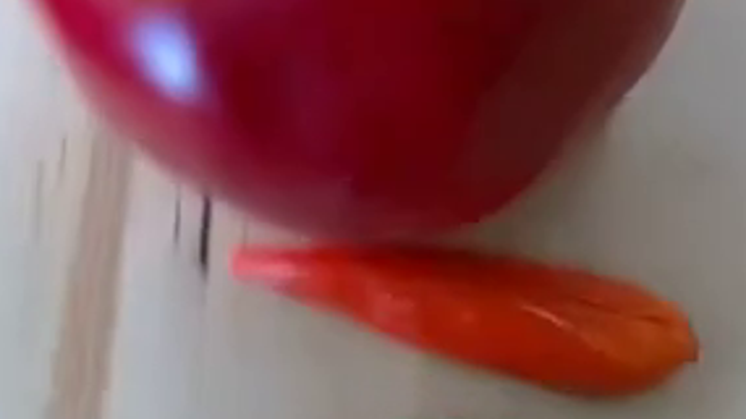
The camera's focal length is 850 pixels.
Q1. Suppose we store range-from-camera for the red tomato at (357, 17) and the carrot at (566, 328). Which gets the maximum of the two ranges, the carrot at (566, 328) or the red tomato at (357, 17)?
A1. The carrot.

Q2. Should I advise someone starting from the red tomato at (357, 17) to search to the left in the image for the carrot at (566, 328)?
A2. No.

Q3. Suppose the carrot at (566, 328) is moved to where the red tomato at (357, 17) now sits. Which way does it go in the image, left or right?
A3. Left.

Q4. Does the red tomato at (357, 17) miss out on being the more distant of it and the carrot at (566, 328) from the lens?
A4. Yes.

